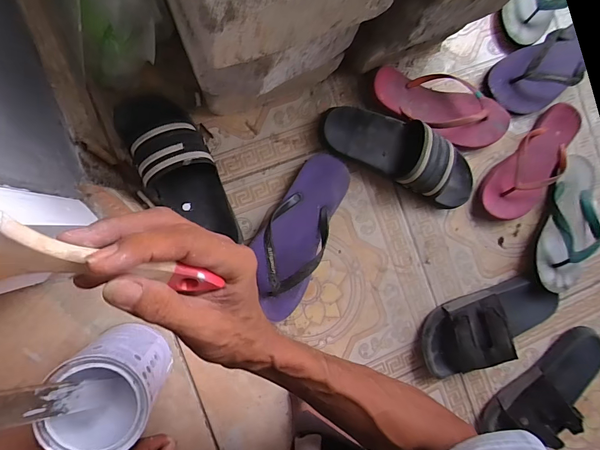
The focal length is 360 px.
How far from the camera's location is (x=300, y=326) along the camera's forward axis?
1.861 ft

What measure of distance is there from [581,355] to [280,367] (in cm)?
65.0

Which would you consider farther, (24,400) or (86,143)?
(86,143)

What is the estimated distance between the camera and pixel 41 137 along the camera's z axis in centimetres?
42.2

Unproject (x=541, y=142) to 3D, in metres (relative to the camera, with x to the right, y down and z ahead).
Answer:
(0.423, -0.144, 0.626)

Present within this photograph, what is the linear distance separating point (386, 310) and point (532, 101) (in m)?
0.449

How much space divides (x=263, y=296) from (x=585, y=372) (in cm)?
59.9

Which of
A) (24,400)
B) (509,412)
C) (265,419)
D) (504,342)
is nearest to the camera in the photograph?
(24,400)

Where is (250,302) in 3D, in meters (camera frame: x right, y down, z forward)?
(-0.033, 0.051, 0.236)

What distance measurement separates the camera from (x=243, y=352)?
0.240 m

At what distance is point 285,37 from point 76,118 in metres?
0.360

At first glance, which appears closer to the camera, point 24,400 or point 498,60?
point 24,400

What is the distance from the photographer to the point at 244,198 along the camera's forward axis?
1.819 feet

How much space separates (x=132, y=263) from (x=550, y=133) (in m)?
0.721

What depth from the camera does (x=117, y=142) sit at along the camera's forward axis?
52.3 centimetres

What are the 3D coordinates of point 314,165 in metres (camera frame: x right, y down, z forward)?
(0.023, -0.093, 0.554)

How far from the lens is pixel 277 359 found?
26.0cm

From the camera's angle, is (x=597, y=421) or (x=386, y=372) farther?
(x=597, y=421)

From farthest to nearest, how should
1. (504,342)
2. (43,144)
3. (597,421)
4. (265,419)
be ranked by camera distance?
(597,421) → (504,342) → (265,419) → (43,144)

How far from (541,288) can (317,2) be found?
57.2 centimetres

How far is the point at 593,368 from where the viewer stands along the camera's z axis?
0.641 m

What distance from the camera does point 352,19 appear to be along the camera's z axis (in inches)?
14.02

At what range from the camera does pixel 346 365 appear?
30.3cm
